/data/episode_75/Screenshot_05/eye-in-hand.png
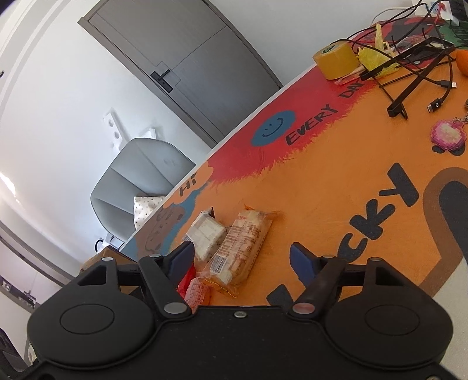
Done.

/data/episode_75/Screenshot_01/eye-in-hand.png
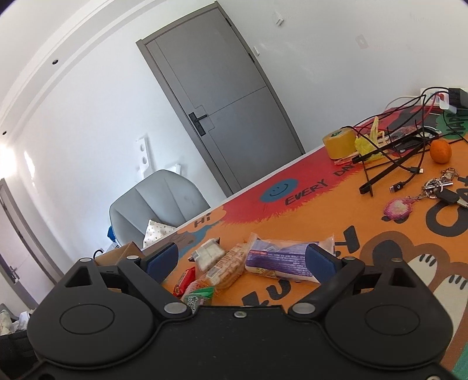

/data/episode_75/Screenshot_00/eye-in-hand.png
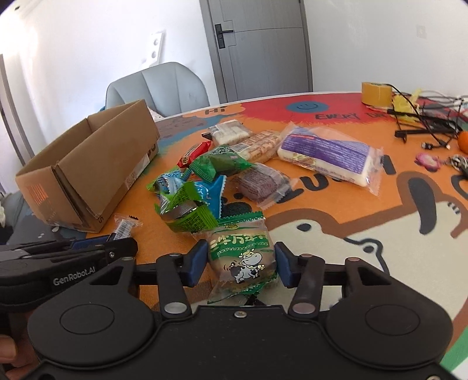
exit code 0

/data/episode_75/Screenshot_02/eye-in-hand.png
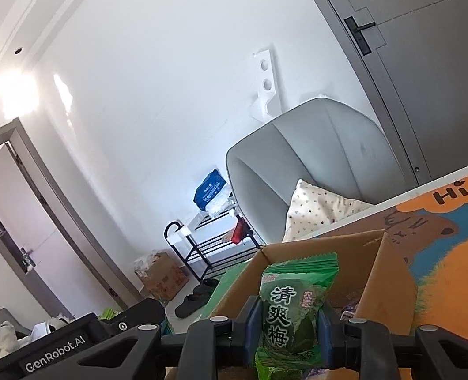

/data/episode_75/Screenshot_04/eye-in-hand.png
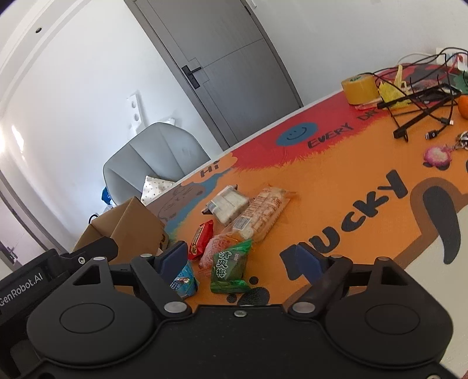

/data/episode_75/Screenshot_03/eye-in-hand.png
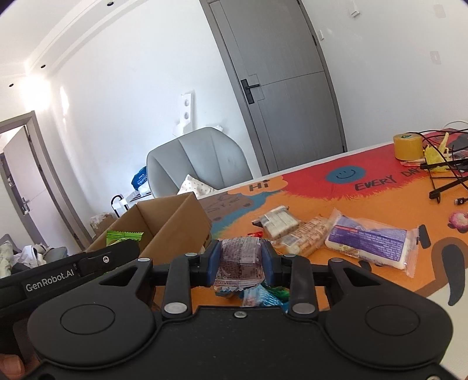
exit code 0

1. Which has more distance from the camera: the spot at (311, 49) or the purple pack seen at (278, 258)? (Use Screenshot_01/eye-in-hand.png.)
the spot at (311, 49)
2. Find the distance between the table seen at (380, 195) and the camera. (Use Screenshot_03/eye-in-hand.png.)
0.335 meters
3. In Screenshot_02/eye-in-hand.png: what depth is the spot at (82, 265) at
2.688 meters
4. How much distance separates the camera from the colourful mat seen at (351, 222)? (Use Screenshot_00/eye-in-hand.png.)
0.177 meters
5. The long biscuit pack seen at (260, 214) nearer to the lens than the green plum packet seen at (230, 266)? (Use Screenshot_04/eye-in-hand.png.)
no
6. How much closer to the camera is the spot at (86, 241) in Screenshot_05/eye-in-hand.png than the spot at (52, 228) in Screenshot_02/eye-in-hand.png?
0.571 meters
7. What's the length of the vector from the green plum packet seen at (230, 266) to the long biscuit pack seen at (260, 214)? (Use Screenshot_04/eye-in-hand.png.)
0.078 meters
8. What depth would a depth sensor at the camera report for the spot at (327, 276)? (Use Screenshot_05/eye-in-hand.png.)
0.076 meters
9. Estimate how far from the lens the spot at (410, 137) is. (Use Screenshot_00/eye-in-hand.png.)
0.280 meters
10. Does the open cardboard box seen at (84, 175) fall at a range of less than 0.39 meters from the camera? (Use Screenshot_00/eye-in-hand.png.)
yes
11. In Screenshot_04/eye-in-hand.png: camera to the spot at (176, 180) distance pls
0.990 meters
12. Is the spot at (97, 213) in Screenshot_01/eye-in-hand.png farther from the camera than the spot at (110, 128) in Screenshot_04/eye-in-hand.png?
yes
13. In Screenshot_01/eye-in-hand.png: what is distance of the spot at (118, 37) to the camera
1.472 meters
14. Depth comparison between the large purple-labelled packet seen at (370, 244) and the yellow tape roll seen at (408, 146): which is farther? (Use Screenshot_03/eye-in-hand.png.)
the yellow tape roll
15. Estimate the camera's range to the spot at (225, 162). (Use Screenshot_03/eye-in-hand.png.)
1.032 meters
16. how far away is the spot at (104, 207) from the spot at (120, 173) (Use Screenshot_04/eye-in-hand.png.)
1.563 meters
